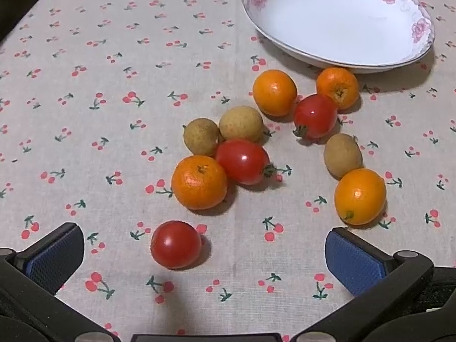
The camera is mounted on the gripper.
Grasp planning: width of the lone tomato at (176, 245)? 2.9 cm
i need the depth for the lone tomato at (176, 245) 20.3 cm
